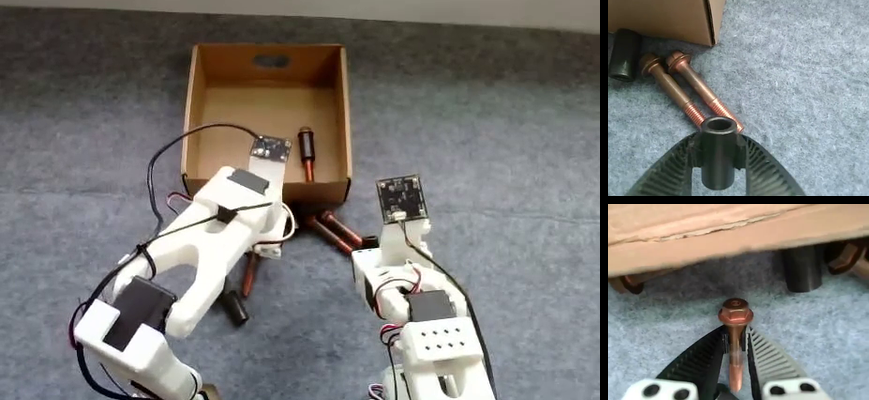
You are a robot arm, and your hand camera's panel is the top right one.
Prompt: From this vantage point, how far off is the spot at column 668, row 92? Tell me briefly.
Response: 158 mm or so.

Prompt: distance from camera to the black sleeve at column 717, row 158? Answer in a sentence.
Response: It's roughly 110 mm from the lens.

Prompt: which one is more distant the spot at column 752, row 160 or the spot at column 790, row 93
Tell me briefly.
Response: the spot at column 790, row 93

